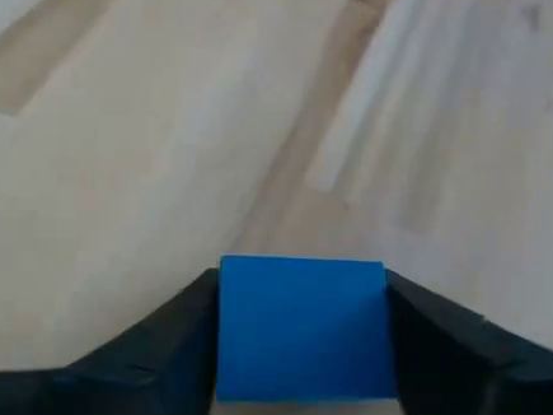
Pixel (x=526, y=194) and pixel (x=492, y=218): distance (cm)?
1.4 cm

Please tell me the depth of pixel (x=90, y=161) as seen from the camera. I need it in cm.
12.2 cm

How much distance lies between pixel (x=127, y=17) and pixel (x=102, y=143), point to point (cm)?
5.2 cm

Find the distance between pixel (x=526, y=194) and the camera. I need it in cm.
12.3 cm

